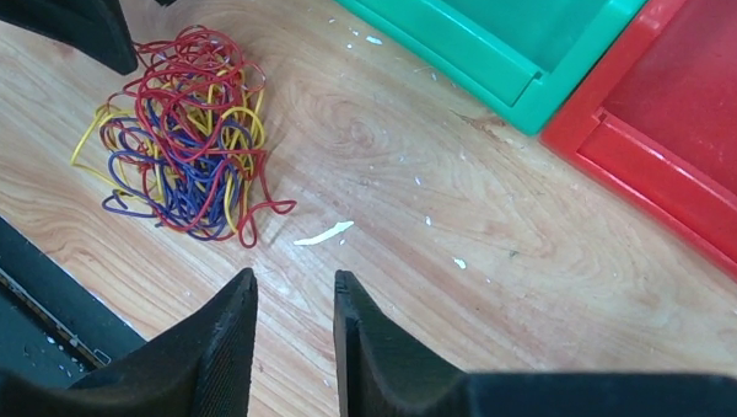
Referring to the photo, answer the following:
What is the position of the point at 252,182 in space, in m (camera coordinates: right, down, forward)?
(-0.065, -0.014, 0.287)

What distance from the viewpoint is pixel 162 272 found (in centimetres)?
29.6

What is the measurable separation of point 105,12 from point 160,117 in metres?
0.06

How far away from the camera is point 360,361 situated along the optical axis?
3.30 inches

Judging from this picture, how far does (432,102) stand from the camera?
277 mm

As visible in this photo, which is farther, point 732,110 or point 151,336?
point 151,336

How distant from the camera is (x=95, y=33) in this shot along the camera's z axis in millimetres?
224

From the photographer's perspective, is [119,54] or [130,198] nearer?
[119,54]

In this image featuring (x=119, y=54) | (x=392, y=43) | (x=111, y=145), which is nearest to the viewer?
(x=119, y=54)

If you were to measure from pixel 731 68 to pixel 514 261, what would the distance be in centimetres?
13.0

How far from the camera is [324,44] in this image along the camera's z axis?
289mm

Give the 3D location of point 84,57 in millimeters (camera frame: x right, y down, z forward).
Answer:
(-178, -95, 315)

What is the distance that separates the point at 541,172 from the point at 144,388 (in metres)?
0.23

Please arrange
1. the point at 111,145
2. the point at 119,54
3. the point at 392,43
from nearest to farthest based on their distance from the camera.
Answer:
the point at 119,54 < the point at 392,43 < the point at 111,145

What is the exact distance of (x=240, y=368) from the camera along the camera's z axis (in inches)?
4.20

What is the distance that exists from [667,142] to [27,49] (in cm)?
37.2

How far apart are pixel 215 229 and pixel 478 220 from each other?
0.14 metres

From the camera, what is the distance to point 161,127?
0.26 m

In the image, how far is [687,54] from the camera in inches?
10.15

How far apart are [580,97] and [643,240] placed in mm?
84

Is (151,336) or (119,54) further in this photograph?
(151,336)

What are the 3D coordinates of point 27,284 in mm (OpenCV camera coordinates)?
(-220, 49, 320)

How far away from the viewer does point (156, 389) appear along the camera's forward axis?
0.07 metres
